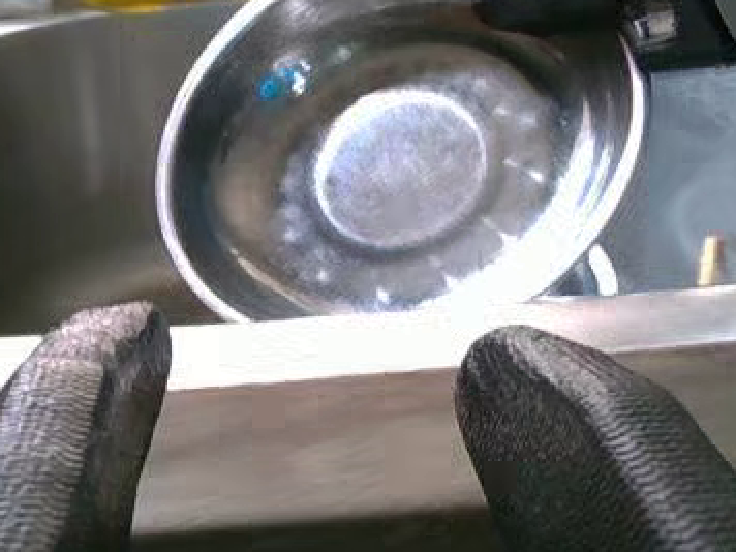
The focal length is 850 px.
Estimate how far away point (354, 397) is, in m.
0.162
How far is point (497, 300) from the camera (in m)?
0.248
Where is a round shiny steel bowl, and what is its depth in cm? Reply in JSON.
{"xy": [373, 149], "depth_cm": 29.1}
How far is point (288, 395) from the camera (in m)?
0.164
